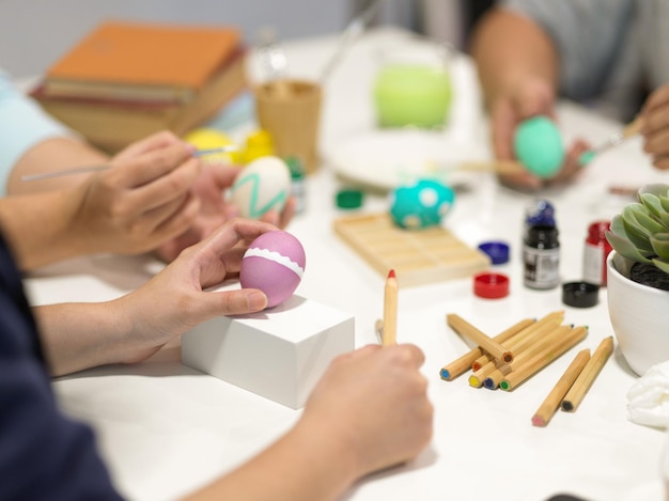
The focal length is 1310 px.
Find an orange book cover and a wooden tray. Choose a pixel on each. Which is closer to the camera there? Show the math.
Orange book cover: pixel (149, 55), depth ≈ 136.1 cm
Wooden tray: pixel (409, 250), depth ≈ 108.4 cm
Depths: 108.4 < 136.1
Closer: wooden tray
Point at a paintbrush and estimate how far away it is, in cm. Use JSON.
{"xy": [107, 166], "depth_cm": 108.1}
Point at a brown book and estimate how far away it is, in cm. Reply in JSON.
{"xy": [146, 112], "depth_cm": 127.5}
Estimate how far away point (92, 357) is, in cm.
91.7
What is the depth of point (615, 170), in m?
1.252
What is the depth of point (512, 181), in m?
1.219
